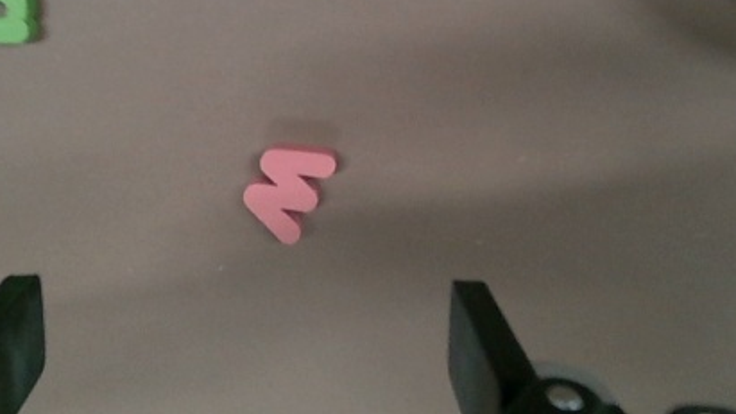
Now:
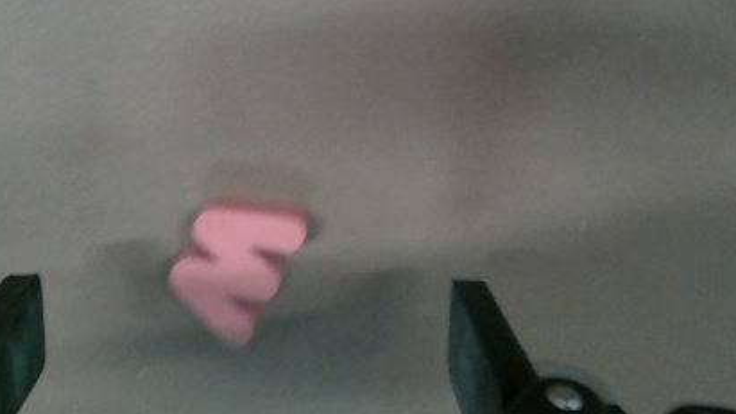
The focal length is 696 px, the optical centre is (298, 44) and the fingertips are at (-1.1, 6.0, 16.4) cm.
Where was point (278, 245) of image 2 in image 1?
[317, 174]
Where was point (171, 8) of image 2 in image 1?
[244, 16]
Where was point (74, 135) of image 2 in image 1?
[177, 101]
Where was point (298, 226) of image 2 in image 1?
[330, 161]
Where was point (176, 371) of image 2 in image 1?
[245, 264]
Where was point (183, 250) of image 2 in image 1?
[252, 178]
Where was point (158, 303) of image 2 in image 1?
[234, 215]
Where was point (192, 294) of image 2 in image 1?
[258, 208]
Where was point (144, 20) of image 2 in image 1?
[226, 24]
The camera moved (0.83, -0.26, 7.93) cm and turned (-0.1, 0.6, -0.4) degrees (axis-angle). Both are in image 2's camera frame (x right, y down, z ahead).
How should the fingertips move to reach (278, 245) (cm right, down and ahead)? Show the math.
Match in image 1: (317, 174)
Lens distortion: small
With the camera's turn undone = (317, 174) rotated by (0.1, -0.6, 0.4) degrees = (309, 173)
Disparity in y = 173 − 245 = -72 px
Pixels from centre = 173 − 44 = 129 px
Depth = (focal length × move down − pixels from centre × move ahead) / disparity = (696 × (-0.26) − 129 × 7.93) / (-72) = (-180.96 − 1022.97) / (-72) = -1203.93 / (-72) = 16.7 cm
Right of the camera = (x − centre x) × depth / focal length = (278 − 298) × 16.7 / 696 = -0.5 cm
Down from the camera = (y − centre y) × depth / focal length = (245 − 44) × 16.7 / 696 = 4.8 cm
From the fingertips = (right, down, depth) − fingertips = (-0.5, 4.8, 16.7) − (-1.1, 6.0, 16.4) = (0.6, -1.2, 0.3) cm
Between the fingers? maybe
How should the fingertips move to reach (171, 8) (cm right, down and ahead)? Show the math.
Match in image 1: (244, 16)
Lens distortion: small
With the camera's turn undone = (244, 16) rotated by (0.1, -0.6, 0.4) degrees = (237, 14)
Disparity in x = 237 − 171 = 66 px
Pixels from centre = 237 − 298 = -61 px
Depth = (focal length × move right − pixels from centre × move ahead) / disparity = (696 × 0.83 − (-61) × 7.93) / 66 = (577.68 − (-483.73)) / 66 = 1061.41 / 66 = 16.1 cm
Right of the camera = (x − centre x) × depth / focal length = (171 − 298) × 16.1 / 696 = -2.9 cm
Down from the camera = (y − centre y) × depth / focal length = (8 − 44) × 16.1 / 696 = -0.8 cm
From the fingertips = (right, down, depth) − fingertips = (-2.9, -0.8, 16.1) − (-1.1, 6.0, 16.4) = (-1.8, -6.8, -0.3) cm
Between the fingers? no
